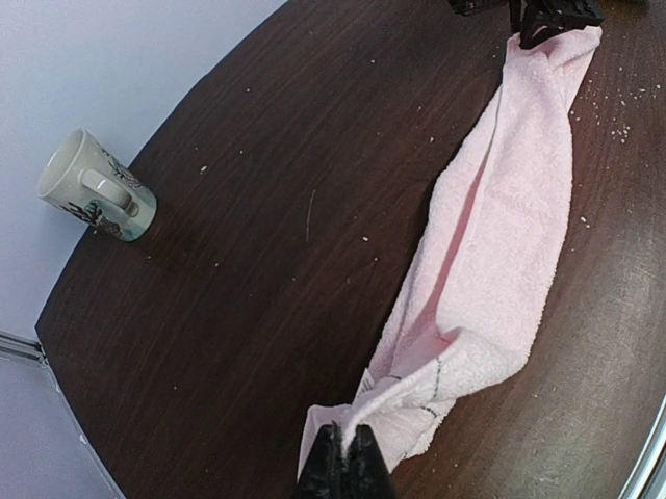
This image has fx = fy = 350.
Give the depth of the spot at pixel column 90, row 297 relative to the camera. I need it in inches.
Answer: 15.2
The spot at pixel column 154, row 268 — depth, in inches?
Answer: 14.3
Quick one: the spot at pixel column 599, row 110 nearer the lens than the spot at pixel column 83, row 234? Reply YES or NO.
Answer: YES
Tell me how far into the scene the spot at pixel column 619, row 110 sits, measured from the camera. I need it in inches.
Answer: 10.7
Guess how far the spot at pixel column 407, row 270 is from the lens. I need it in inches.
Answer: 10.9
What is the distance between the camera and the spot at pixel column 255, row 301, in inches?
Answer: 12.1
